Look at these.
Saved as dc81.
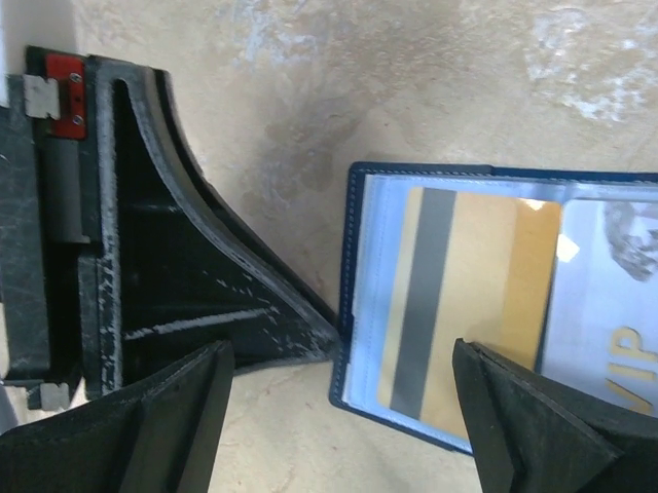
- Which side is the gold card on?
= right
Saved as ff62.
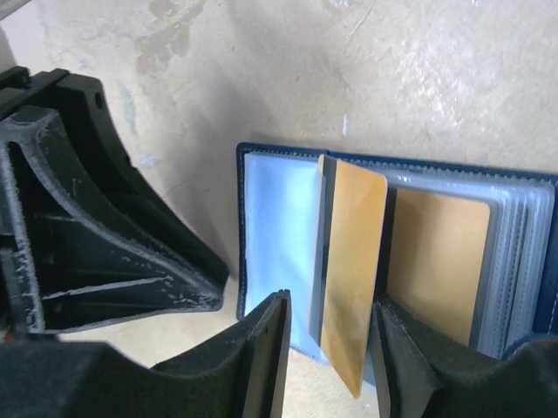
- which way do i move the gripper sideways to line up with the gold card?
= right
